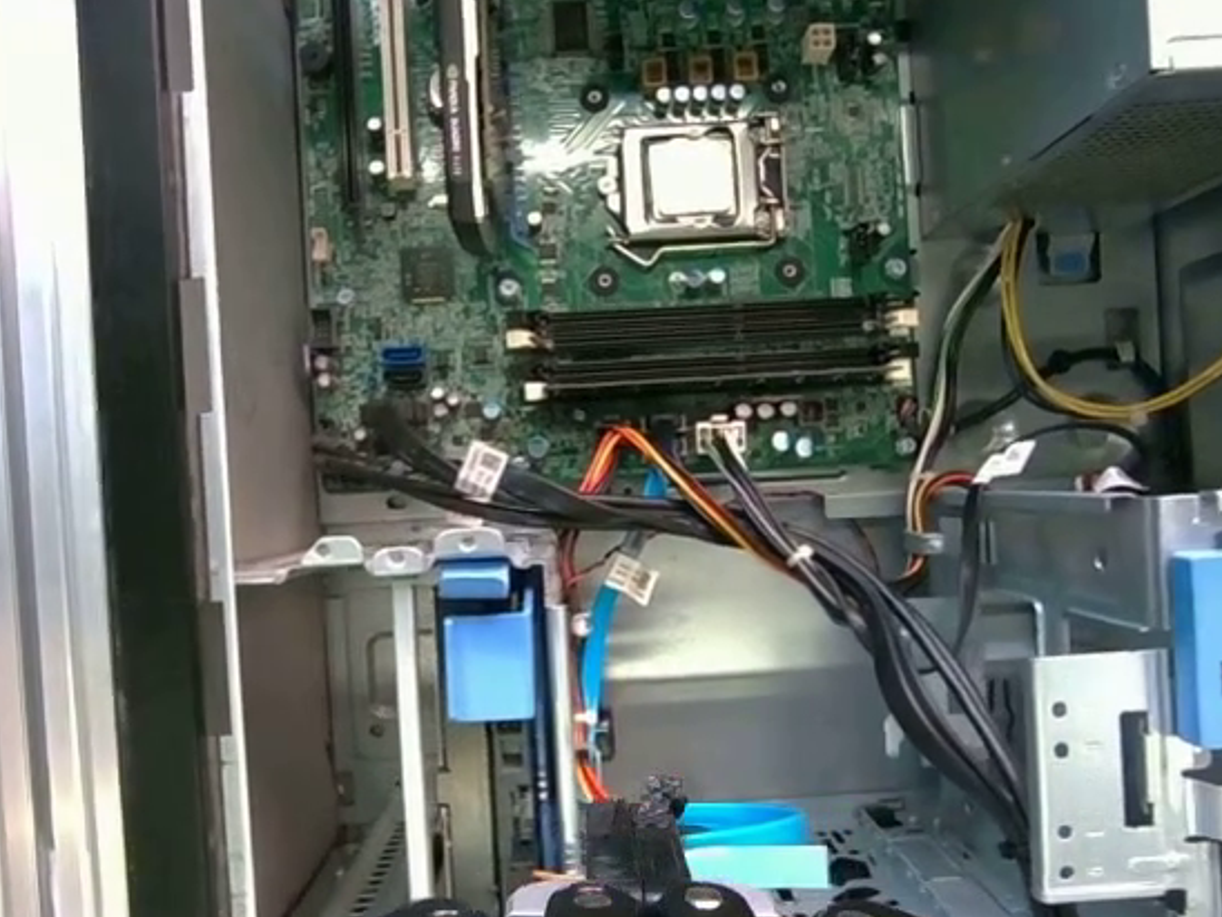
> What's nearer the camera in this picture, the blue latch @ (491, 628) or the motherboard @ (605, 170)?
The blue latch.
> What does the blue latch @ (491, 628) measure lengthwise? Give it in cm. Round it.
4 cm.
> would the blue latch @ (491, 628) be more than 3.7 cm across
No.
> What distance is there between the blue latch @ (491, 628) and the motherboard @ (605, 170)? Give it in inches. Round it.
9 in.
